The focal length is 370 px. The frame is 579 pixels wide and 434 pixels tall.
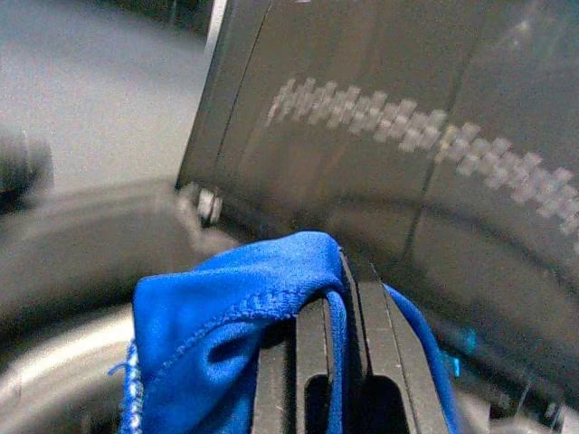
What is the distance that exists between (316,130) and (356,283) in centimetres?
24.5

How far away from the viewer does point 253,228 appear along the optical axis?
34.7 cm

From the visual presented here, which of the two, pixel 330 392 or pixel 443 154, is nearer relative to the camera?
pixel 330 392

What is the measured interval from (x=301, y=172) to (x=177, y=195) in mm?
129

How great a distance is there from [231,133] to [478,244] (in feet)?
0.79

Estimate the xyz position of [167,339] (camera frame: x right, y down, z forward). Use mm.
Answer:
(-27, 28, 81)

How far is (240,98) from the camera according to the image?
0.35 m

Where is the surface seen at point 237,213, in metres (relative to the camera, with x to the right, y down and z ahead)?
(-0.051, 0.001, 0.356)

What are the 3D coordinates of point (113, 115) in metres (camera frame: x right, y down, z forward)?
(-0.232, -0.128, 0.479)

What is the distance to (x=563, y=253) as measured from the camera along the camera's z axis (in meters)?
0.24

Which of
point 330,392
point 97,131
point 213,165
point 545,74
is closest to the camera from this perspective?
point 330,392

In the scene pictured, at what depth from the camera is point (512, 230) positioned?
0.817 feet

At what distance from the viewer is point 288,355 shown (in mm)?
72

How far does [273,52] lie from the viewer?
32.9 centimetres

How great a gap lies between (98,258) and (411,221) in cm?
26.5

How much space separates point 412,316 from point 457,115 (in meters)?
0.21

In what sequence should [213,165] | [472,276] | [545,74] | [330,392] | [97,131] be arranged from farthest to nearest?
1. [97,131]
2. [213,165]
3. [472,276]
4. [545,74]
5. [330,392]

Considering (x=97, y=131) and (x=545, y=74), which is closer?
(x=545, y=74)

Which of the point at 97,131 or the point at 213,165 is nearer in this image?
the point at 213,165

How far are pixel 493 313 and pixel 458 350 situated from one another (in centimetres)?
3.6

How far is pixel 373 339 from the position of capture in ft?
0.23

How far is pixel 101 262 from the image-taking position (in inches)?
12.69

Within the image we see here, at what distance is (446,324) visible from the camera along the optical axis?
0.27 m
